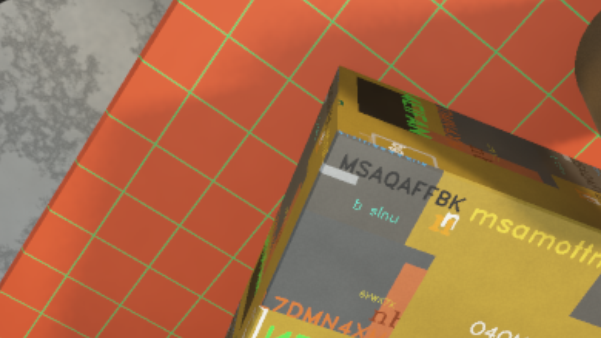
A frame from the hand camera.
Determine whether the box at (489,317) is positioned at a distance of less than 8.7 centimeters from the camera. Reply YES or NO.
NO.
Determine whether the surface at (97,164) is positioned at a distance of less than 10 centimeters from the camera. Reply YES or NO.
NO.
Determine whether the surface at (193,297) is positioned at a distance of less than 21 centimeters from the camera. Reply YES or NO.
NO.
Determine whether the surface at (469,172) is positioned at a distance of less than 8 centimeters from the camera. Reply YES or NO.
NO.
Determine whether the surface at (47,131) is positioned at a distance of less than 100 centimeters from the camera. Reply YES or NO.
NO.
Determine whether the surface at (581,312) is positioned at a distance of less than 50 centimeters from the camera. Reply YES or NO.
YES.
